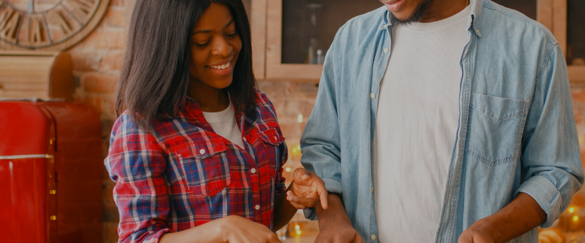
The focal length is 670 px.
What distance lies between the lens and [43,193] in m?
2.46

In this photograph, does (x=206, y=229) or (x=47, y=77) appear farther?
(x=47, y=77)

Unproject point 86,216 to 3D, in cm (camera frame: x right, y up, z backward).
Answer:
(-80, -37, -278)

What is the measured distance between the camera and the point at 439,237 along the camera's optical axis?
130 cm

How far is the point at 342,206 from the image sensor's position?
4.41 feet

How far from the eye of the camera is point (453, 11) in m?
1.39

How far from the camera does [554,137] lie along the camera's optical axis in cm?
127

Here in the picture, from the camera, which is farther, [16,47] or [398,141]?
[16,47]

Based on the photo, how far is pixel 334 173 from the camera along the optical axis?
142 cm

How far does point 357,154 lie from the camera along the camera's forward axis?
139cm

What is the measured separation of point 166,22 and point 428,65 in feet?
1.68

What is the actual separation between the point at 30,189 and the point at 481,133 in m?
1.70

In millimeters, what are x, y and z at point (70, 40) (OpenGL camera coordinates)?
(-911, 336, -2968)

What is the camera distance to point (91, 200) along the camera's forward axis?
2834 mm

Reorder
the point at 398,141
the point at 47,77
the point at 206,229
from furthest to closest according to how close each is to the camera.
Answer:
the point at 47,77
the point at 398,141
the point at 206,229

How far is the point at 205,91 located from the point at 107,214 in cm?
181

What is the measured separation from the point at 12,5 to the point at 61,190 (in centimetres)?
92

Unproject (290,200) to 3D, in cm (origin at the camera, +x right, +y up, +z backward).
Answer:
(0, -14, -125)

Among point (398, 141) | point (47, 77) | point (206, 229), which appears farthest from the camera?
point (47, 77)

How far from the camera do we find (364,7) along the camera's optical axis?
2582mm

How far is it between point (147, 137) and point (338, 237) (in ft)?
1.24

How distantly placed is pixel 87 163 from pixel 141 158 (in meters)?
1.69

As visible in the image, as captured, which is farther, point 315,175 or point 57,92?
point 57,92
